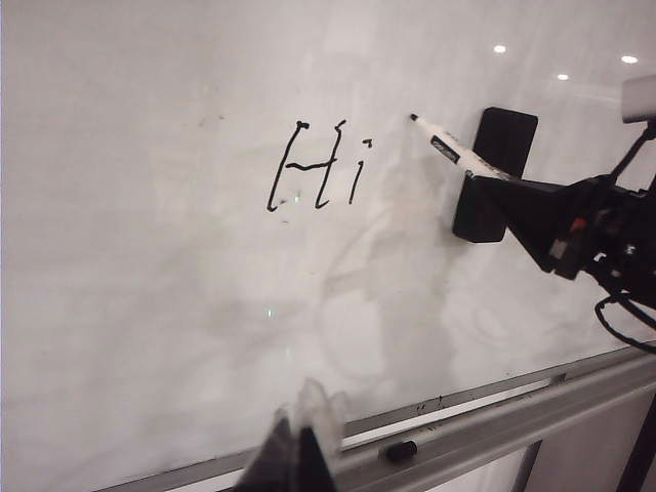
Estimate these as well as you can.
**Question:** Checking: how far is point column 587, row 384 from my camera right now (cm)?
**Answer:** Approx. 76.1 centimetres.

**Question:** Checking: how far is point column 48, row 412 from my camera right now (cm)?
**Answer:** Approx. 29.6 centimetres.

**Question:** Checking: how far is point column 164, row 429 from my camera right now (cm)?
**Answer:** Approx. 35.1 centimetres.

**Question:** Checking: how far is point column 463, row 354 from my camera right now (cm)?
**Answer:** Approx. 55.7 centimetres.

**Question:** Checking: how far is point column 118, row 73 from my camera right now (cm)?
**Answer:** Approx. 25.2 centimetres.

